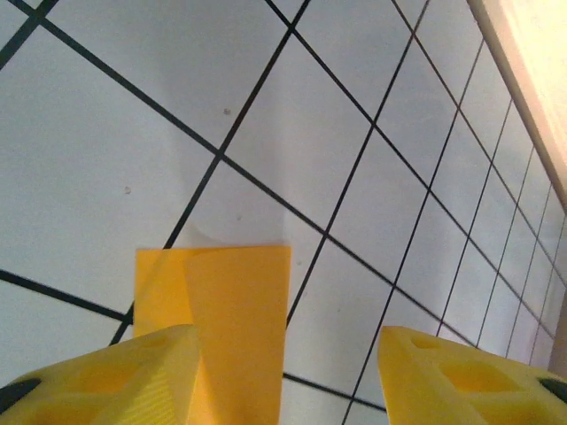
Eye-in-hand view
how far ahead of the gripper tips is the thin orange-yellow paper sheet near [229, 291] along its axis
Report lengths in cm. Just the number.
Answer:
9.8
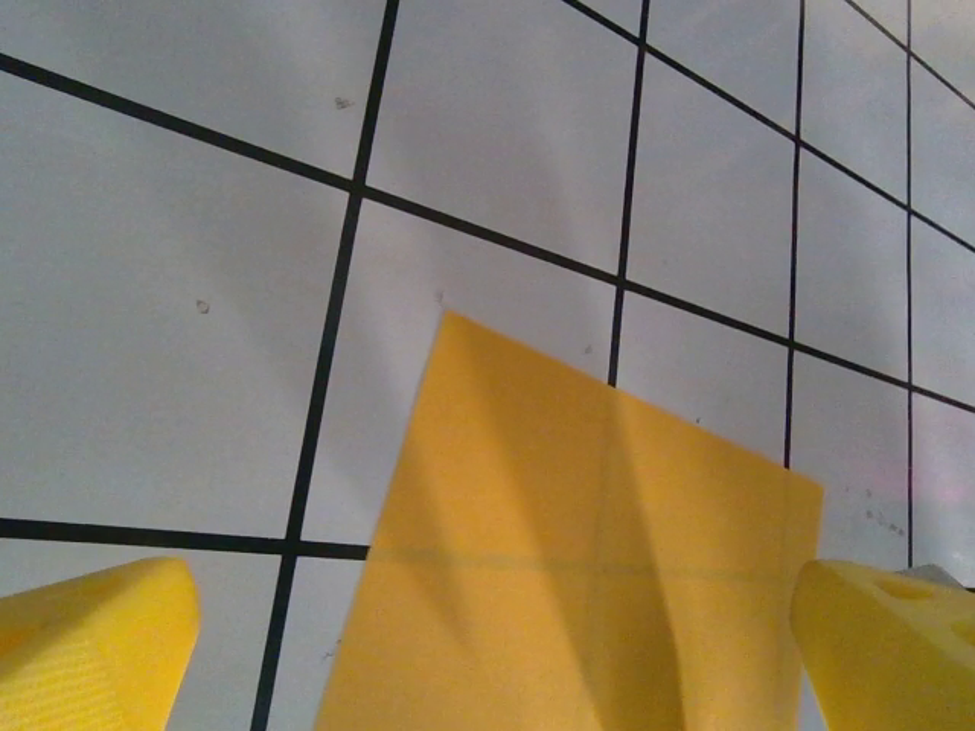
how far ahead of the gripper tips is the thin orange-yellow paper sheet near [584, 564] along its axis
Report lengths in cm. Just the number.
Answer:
8.0
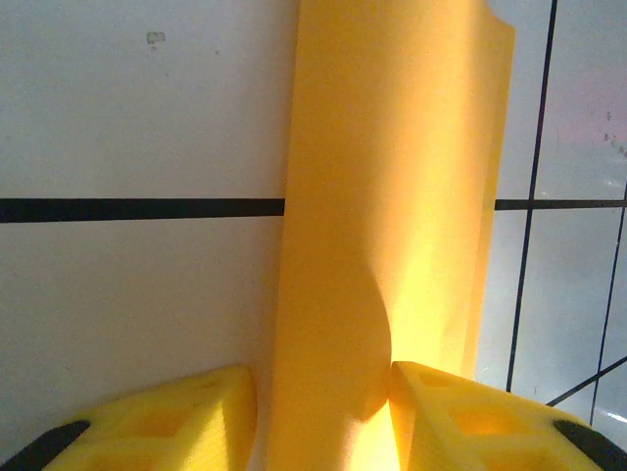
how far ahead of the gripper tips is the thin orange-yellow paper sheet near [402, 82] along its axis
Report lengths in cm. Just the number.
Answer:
1.4
